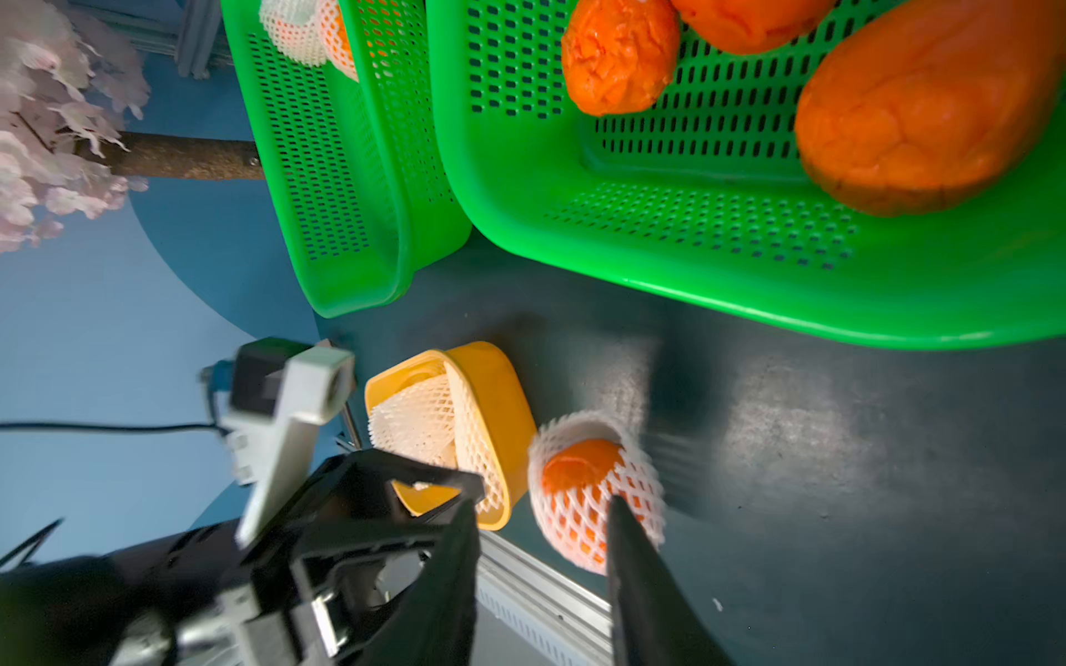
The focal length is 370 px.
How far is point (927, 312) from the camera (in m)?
0.10
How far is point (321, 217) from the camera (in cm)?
44.3
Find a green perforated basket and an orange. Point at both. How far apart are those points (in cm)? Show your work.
Green perforated basket: at (668, 200), depth: about 19.3 cm
Orange: at (623, 35), depth: about 17.5 cm
Offset in the image plane: about 7.2 cm
Depth offset = 19.3 - 17.5 = 1.8 cm
Distance = sqrt(offset in the image plane^2 + depth offset^2) = sqrt(7.2^2 + 1.8^2) = 7.4 cm
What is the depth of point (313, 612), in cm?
15.9
